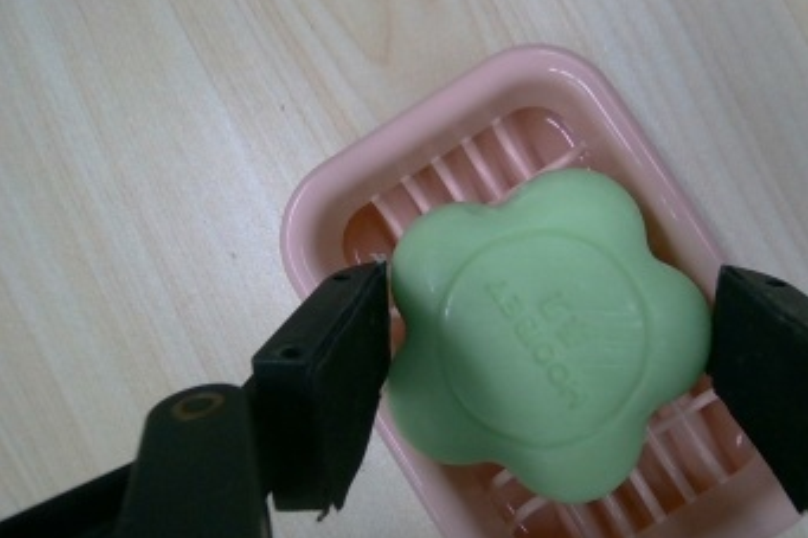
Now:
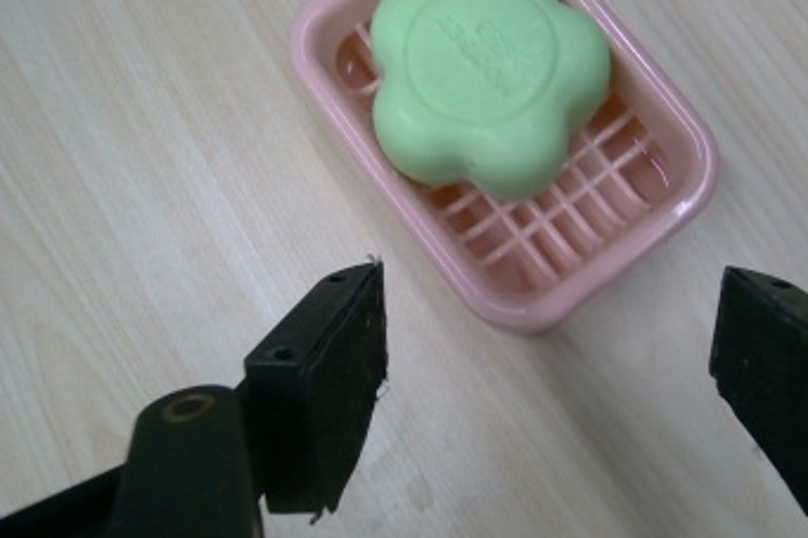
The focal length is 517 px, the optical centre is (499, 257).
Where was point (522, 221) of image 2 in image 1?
hidden
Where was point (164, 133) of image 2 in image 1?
[128, 276]
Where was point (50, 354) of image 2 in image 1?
out of view
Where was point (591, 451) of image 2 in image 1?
out of view
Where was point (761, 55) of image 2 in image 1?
out of view
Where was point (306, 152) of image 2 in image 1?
hidden
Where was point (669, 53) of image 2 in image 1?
[768, 240]
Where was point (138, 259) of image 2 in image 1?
[94, 430]
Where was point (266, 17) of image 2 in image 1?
[260, 135]
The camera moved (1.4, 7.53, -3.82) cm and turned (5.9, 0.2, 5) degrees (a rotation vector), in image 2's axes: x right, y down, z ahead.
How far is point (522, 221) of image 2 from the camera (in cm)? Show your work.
Match in image 1: hidden, so can't triangulate
Depth by eye ≈ 16.3 cm
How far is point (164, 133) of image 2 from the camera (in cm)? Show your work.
Match in image 1: (128, 276)
Lens distortion: small
With the camera's turn undone = (128, 276) rotated by (-5.9, -0.2, -5) degrees = (126, 363)
Shift in y = 363 − 133 = 230 px
Pixels from centre = 363 − 257 = 106 px
Depth = (focal length × move down − pixels from centre × move ahead) / shift = (517 × 7.53 − 106 × (-3.82)) / 230 = (3893.01 − (-404.92)) / 230 = 4297.93 / 230 = 18.7 cm
